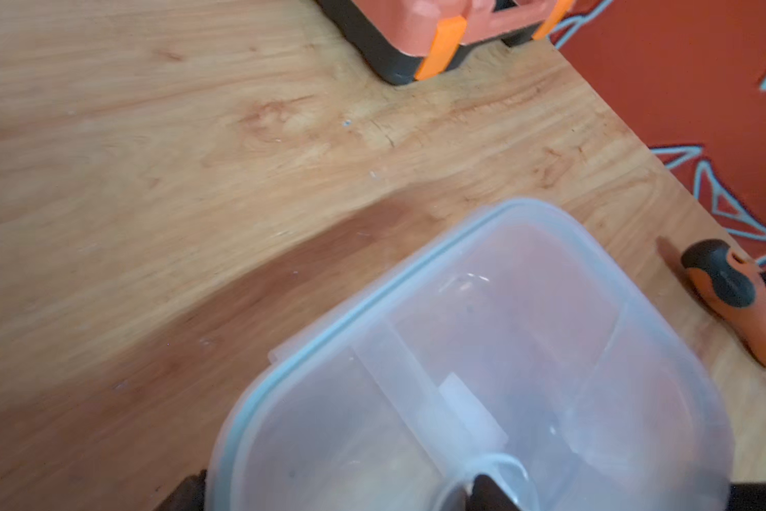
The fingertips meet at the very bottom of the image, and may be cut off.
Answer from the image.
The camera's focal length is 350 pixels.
Q1. You're looking through the wrist camera. How would you move to aim straight at the orange tool case at x=415, y=39?
A1. 5.4 centimeters to the right / 12.9 centimeters up.

Q2. The orange tool case at x=415, y=39: how far in front of the fingers, along the direction the hand points?
A2. 22.5 centimeters.

